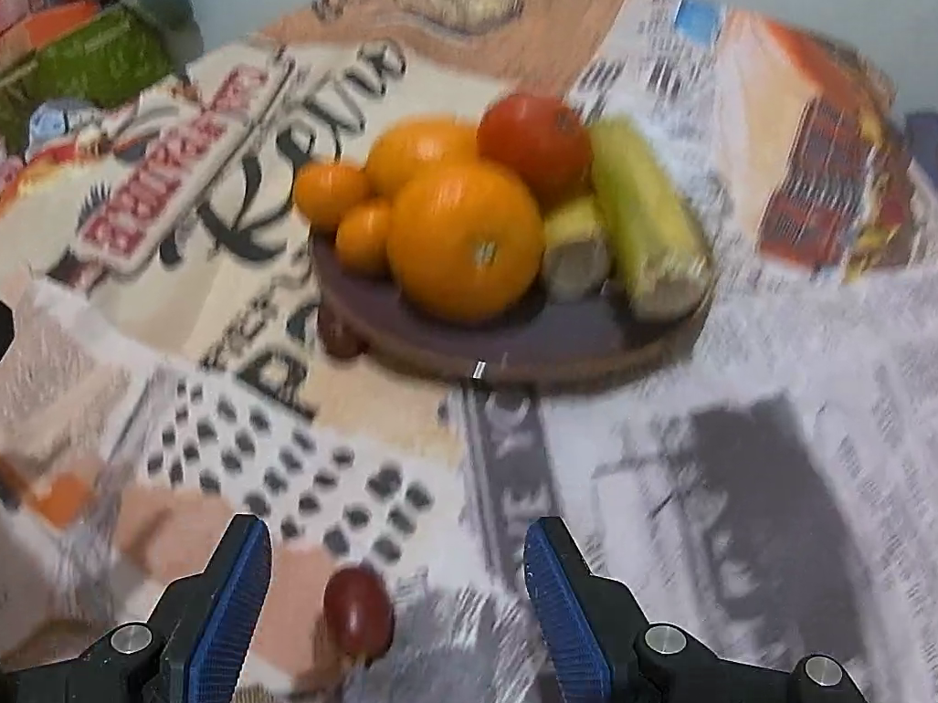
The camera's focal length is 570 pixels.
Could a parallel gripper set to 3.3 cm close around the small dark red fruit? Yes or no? Yes.
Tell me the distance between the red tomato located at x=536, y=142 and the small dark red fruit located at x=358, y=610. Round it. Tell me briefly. That's roughly 18 cm.
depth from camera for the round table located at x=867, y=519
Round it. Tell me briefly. It's about 15 cm away.
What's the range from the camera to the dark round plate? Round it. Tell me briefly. Estimated at 23 cm.
